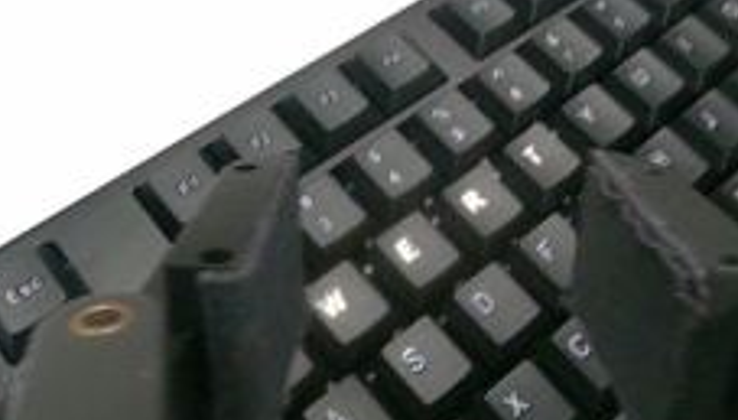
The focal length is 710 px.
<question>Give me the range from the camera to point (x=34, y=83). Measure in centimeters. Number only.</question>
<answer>18.6</answer>
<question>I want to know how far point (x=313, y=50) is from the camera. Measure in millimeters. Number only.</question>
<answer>197</answer>
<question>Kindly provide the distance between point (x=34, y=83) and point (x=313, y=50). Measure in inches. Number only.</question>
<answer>2.8</answer>
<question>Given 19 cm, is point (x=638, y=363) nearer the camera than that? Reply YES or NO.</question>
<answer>YES</answer>
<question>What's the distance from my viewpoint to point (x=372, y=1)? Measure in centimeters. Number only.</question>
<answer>20.8</answer>
